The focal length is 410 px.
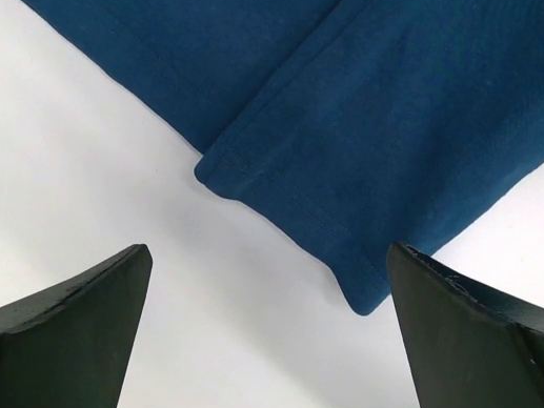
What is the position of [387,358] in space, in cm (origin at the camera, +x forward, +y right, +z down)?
(23.7, 6.9, 9.1)

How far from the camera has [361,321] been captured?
23.1 centimetres

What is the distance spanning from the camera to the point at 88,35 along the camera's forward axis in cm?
20.7

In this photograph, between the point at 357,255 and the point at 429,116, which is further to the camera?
the point at 357,255

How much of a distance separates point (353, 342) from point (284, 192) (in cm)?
10.1

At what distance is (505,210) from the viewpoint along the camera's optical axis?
19.1cm

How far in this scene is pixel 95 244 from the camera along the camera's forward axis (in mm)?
257

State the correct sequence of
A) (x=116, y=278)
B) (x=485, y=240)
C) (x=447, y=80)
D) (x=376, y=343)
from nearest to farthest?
(x=116, y=278), (x=447, y=80), (x=485, y=240), (x=376, y=343)

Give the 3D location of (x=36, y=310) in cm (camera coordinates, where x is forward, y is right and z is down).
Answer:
(8.5, -5.0, 2.3)

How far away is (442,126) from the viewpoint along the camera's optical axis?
178mm

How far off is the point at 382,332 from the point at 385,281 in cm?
4.0

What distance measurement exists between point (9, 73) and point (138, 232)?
0.380ft

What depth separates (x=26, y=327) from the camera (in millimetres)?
75

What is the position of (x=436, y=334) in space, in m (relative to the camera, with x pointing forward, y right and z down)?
(0.105, 0.043, 0.034)

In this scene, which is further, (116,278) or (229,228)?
(229,228)

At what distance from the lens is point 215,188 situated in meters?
0.212

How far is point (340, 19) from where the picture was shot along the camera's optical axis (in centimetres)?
16.7

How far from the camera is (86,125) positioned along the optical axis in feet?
0.743

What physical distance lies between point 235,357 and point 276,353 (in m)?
0.029

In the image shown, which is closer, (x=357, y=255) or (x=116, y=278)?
(x=116, y=278)

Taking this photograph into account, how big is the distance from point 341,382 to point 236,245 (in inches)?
4.38

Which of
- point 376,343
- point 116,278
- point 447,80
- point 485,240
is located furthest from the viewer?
point 376,343

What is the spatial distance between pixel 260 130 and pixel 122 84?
0.265 feet
